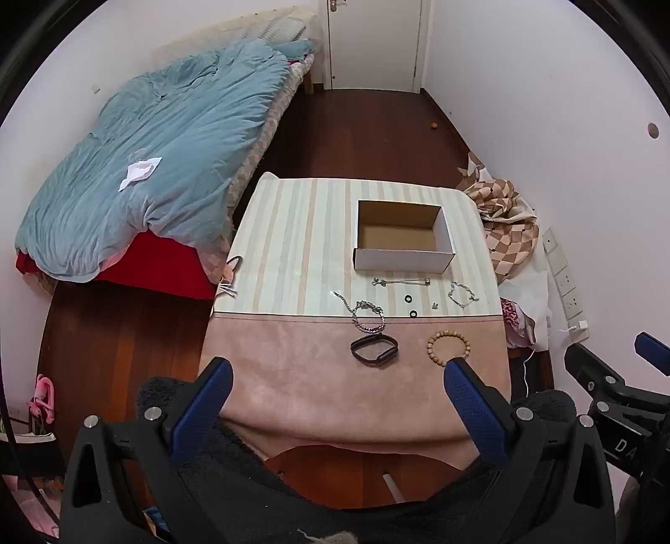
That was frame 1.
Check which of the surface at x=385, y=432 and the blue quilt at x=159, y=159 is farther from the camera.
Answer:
the blue quilt at x=159, y=159
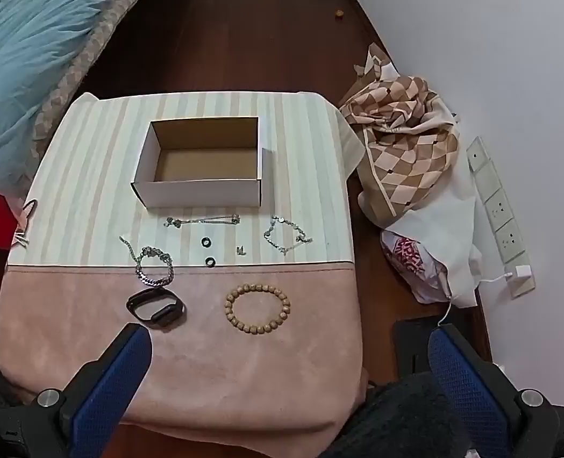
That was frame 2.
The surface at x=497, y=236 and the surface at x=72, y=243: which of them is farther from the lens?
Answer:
the surface at x=497, y=236
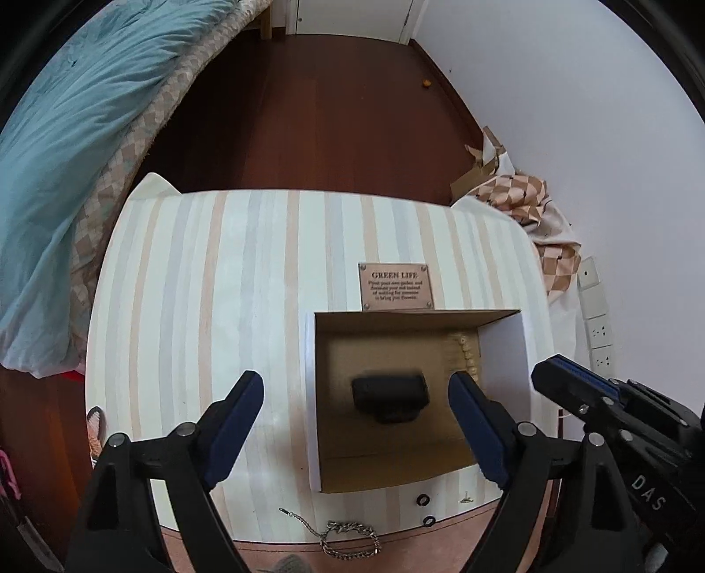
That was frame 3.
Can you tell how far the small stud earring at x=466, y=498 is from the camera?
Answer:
21.1 centimeters
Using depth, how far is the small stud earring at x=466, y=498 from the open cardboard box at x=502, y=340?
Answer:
17.5 centimeters
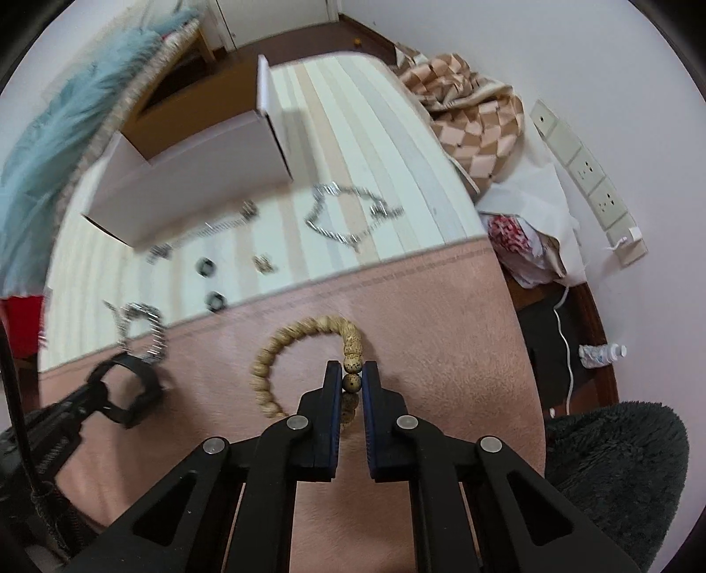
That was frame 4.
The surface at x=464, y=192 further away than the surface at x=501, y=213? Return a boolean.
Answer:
false
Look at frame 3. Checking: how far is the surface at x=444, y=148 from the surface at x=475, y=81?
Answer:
46.2 centimeters
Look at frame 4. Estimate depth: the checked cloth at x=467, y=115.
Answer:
51.8 centimeters
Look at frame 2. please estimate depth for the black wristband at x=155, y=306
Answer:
41.5 centimeters
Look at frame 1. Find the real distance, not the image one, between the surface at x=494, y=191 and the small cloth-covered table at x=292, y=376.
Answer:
94.6 centimeters
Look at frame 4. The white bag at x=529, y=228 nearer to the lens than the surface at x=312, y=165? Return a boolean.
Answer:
false
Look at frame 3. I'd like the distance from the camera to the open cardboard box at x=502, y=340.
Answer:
22.2 centimeters
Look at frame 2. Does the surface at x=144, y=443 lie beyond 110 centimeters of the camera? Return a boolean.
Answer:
false
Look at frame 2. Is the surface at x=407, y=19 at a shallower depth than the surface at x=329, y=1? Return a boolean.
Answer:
true
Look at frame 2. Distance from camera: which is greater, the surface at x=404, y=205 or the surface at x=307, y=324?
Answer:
the surface at x=404, y=205
